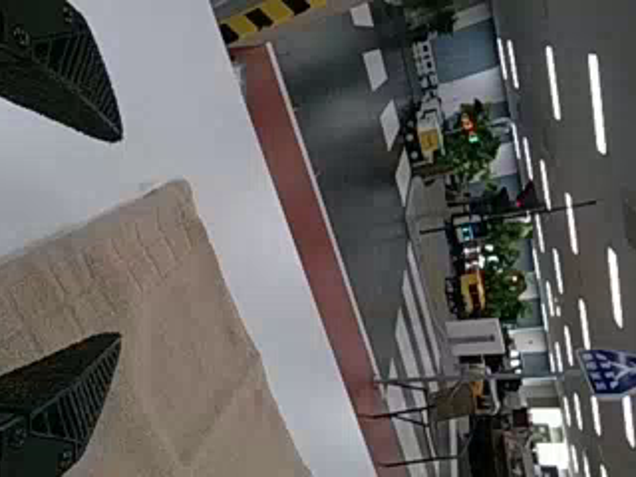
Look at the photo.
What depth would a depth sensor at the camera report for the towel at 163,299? 37 centimetres
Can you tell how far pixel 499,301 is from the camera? 976 centimetres
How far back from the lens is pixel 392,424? 403 centimetres
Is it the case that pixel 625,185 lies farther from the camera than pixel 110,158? yes
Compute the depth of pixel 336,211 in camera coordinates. 367 centimetres
